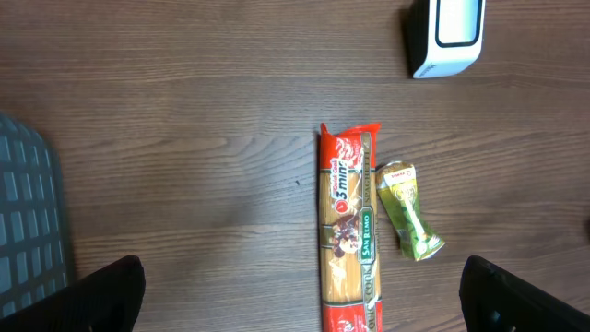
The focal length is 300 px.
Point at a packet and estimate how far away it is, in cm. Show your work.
Location: (420, 241)
Endpoints: (389, 163), (427, 258)
Span in pixels = √((427 − 389)² + (258 − 163)²) = 102 px
Real span ≈ 14.0 cm
Distance from the camera = focal length × real span ÷ span in pixels = 300 × 14.0 ÷ 102 = 41.2 cm
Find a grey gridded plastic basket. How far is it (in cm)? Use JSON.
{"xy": [35, 252], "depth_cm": 28.3}
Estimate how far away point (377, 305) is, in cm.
41.1
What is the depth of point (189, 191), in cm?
40.8
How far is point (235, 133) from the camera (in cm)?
42.5
